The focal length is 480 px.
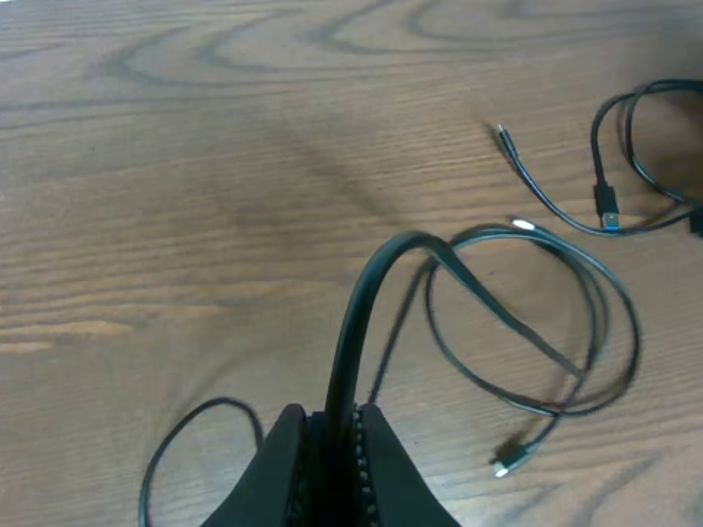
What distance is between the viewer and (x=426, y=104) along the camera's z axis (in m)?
0.445

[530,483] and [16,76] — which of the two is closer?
[530,483]

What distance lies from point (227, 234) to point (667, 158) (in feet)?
1.324

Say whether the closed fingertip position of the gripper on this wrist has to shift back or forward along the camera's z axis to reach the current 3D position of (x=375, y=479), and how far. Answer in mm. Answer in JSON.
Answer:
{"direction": "back", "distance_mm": 29}

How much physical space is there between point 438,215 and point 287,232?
0.129 m

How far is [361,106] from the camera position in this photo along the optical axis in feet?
1.440

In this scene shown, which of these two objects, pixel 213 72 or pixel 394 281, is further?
pixel 213 72

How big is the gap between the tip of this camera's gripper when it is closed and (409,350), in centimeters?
28.2

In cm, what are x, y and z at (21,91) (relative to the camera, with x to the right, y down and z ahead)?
(-30.0, -15.6, 41.7)

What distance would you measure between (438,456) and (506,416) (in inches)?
2.35

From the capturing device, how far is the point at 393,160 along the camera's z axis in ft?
1.389

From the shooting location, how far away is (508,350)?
1.238 feet

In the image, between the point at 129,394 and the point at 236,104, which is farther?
the point at 236,104

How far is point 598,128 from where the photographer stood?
0.451 m

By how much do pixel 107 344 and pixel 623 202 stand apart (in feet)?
1.467

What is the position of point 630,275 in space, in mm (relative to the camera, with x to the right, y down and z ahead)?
(234, 10, 406)

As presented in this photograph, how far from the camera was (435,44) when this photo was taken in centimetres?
46.8

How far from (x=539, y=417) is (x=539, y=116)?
0.890ft

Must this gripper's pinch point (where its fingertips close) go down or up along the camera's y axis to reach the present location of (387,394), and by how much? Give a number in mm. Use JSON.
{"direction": "down", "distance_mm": 65}

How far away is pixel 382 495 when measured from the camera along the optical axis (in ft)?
0.204

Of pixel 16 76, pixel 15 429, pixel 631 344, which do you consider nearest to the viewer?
pixel 15 429

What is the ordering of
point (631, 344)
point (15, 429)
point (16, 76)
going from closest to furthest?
point (15, 429) → point (631, 344) → point (16, 76)

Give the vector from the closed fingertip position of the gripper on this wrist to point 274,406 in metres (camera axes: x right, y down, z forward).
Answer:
(-0.052, 0.072, 0.254)

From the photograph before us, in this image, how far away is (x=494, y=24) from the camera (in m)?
0.482

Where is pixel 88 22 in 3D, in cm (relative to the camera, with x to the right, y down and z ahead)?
(-25.4, -23.3, 44.6)

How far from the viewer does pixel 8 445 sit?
325 mm

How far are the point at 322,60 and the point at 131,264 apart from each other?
0.257 m
